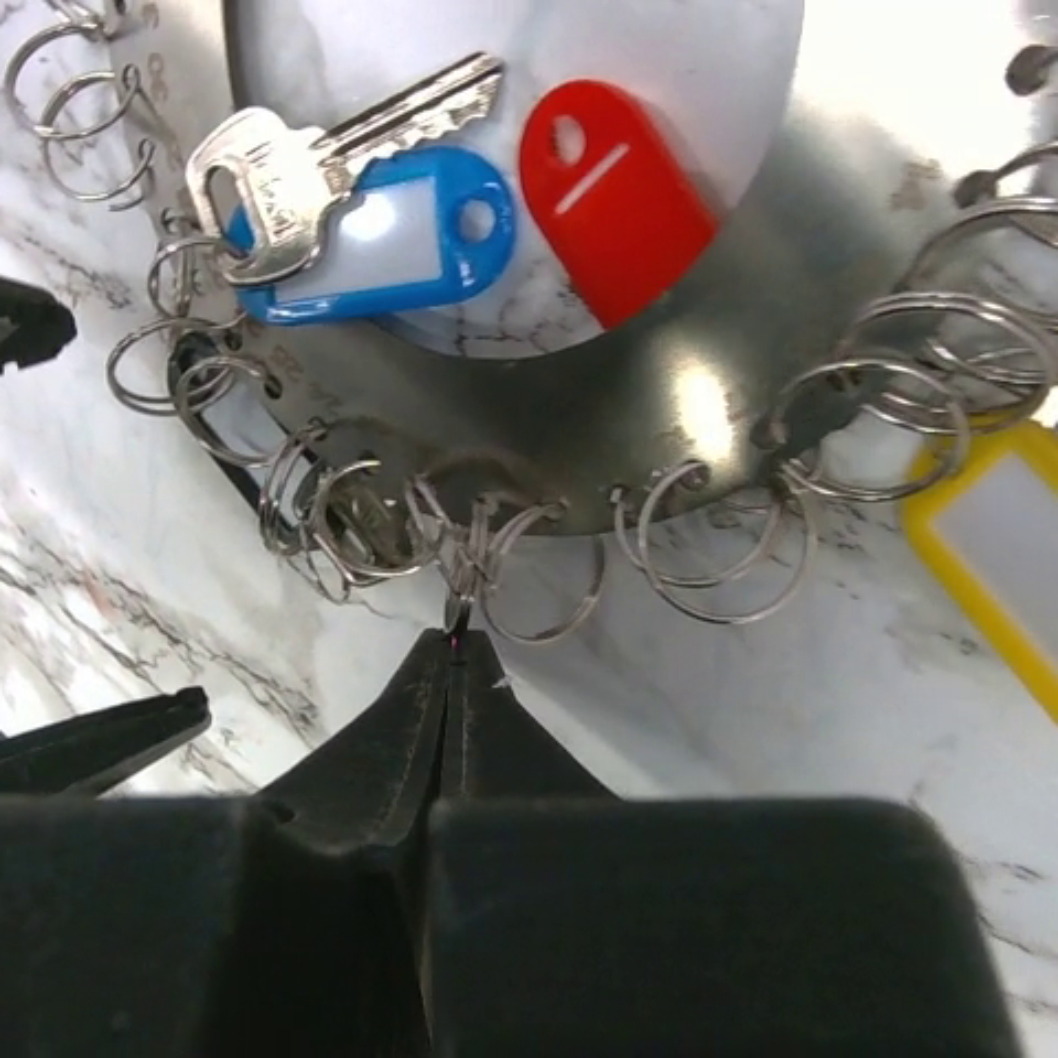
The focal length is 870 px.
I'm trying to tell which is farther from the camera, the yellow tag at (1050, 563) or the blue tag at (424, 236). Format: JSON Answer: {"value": "blue tag"}
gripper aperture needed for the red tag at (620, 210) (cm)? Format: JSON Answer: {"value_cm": 2.0}
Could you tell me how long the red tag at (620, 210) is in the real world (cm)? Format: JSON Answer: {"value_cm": 3.0}
